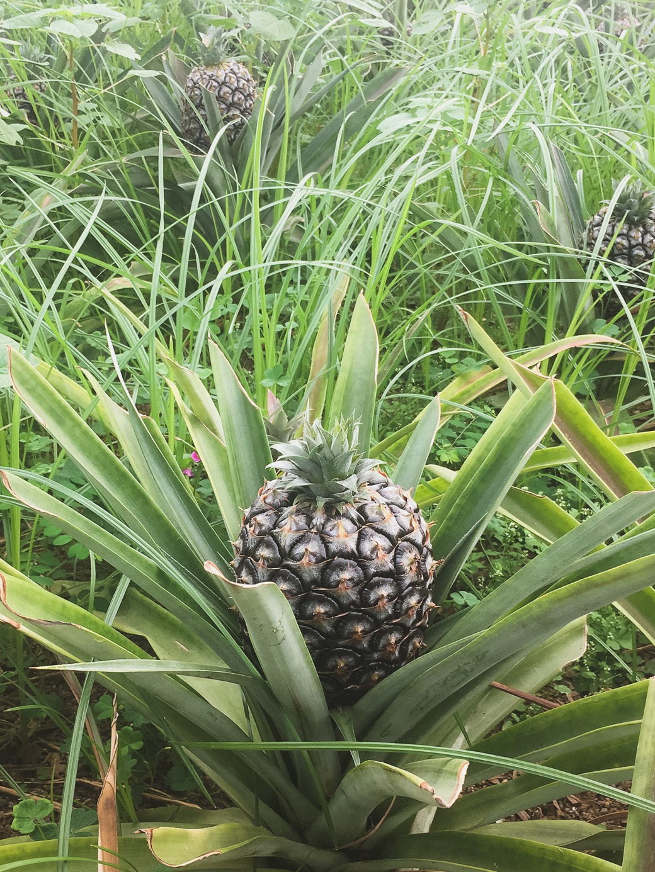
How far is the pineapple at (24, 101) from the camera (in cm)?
265.0
